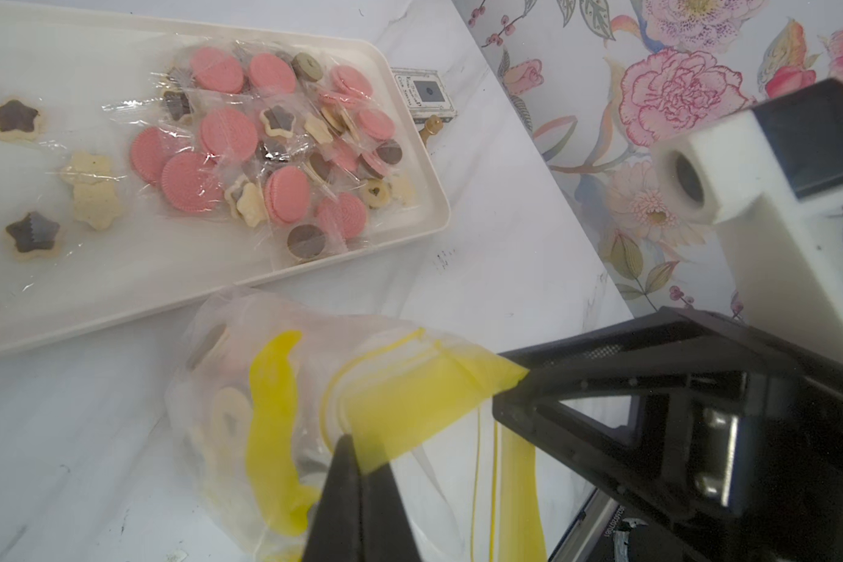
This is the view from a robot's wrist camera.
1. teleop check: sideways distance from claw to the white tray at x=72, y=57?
left 21.6 centimeters
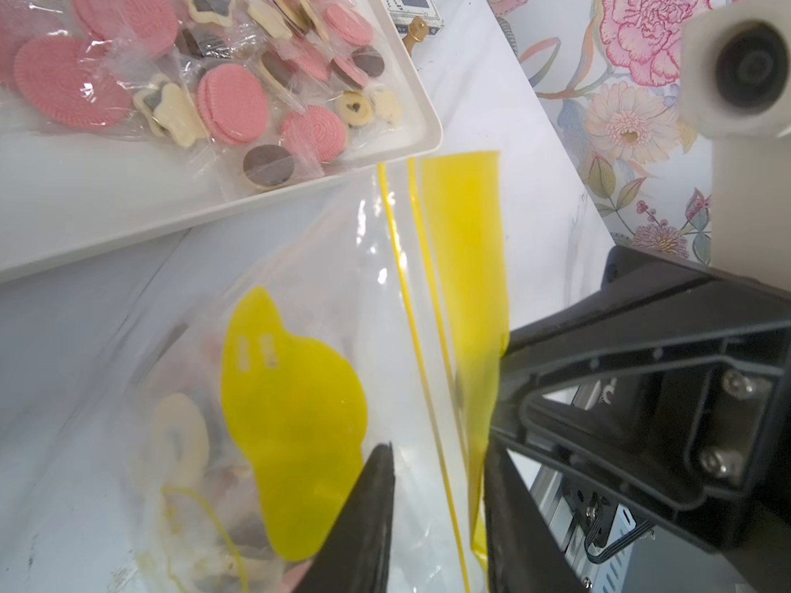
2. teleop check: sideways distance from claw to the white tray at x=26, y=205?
left 19.4 centimeters
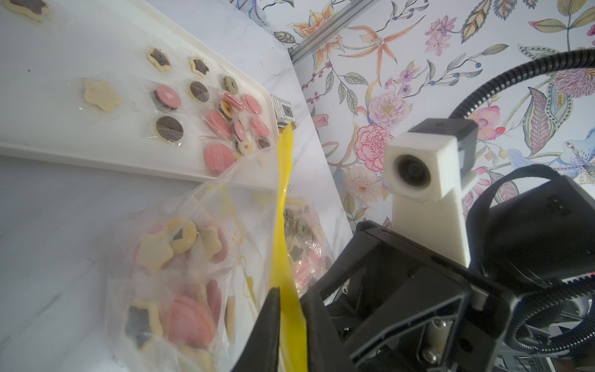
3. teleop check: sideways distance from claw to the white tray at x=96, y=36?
left 21.7 centimeters
